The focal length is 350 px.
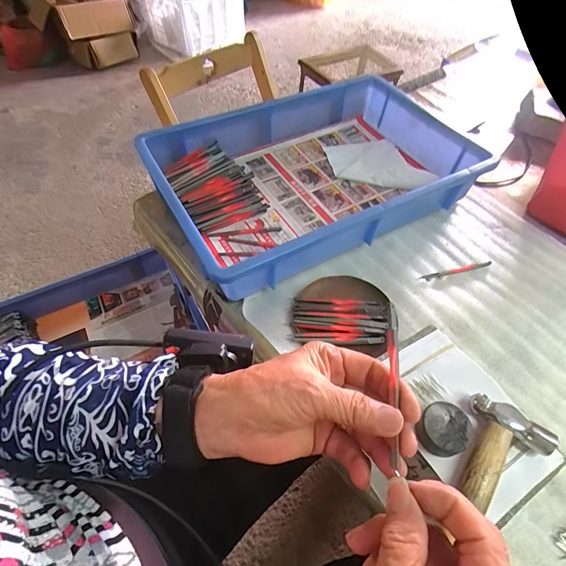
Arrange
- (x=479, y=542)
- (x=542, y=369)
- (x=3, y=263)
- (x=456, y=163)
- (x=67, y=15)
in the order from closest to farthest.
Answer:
(x=479, y=542), (x=542, y=369), (x=456, y=163), (x=3, y=263), (x=67, y=15)

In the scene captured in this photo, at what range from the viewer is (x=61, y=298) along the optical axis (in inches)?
27.91

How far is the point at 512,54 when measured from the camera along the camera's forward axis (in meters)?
0.880

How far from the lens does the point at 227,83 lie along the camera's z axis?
1716 mm

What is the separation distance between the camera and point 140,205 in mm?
526

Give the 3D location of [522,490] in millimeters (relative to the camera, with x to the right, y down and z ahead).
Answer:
(181, 157, 262)

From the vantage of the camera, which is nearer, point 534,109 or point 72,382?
point 72,382

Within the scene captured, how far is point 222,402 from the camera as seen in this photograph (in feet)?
0.698

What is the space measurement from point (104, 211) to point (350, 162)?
1.053 metres

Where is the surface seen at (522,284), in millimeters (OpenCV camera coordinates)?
(305, 2, 443)

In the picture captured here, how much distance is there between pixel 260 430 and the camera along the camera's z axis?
210 mm

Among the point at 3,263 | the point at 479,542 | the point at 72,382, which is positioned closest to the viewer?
the point at 479,542

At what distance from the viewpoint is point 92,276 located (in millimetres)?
705

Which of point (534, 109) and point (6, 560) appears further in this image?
point (534, 109)

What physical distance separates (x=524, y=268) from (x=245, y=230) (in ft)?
1.236

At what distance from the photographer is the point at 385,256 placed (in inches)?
18.32

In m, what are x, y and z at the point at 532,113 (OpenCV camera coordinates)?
(0.459, -0.312, 0.641)

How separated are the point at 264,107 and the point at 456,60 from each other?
59.5 cm

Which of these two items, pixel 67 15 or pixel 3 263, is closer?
pixel 3 263

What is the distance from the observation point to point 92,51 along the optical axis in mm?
1733

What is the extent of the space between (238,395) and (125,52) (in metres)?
2.095

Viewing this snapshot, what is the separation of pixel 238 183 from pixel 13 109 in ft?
5.811

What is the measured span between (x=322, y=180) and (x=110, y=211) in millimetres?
1005
